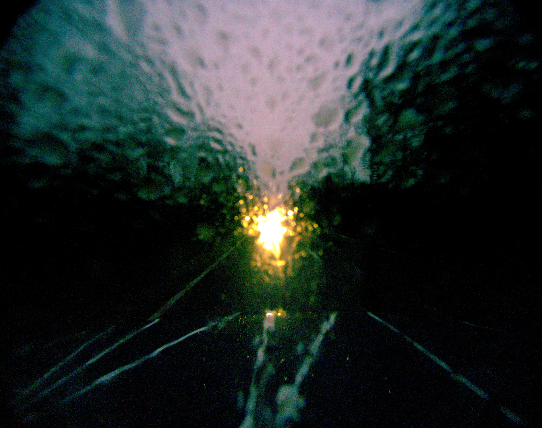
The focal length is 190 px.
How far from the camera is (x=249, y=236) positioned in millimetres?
14731

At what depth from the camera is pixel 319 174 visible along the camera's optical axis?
51935 millimetres

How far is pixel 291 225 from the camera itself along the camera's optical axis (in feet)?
84.5

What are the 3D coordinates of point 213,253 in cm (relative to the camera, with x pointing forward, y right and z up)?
(863, -265, -169)

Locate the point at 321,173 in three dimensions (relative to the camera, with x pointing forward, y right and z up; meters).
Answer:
(50.44, 13.17, 11.21)

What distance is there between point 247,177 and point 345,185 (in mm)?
24013

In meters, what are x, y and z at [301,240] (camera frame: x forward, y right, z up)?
(11.58, 1.80, -1.45)

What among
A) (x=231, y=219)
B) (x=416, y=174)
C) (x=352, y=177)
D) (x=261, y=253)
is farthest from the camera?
(x=352, y=177)

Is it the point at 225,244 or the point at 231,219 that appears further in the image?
the point at 231,219

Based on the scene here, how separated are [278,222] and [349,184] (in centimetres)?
1942

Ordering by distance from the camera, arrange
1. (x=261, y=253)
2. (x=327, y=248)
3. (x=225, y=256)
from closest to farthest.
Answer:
(x=225, y=256) < (x=261, y=253) < (x=327, y=248)

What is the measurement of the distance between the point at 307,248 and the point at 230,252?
141 inches

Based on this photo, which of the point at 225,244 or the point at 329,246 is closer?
the point at 329,246

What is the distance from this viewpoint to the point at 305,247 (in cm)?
890

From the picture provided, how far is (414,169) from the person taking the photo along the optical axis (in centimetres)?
1721

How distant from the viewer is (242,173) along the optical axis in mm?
50584

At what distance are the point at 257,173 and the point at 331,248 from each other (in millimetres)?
53982

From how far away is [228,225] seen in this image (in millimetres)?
31405

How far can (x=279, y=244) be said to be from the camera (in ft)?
33.1

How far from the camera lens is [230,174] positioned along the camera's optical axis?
4007 centimetres

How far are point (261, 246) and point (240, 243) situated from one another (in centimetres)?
199

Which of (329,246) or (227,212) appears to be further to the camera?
(227,212)

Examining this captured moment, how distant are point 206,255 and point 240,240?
4504mm
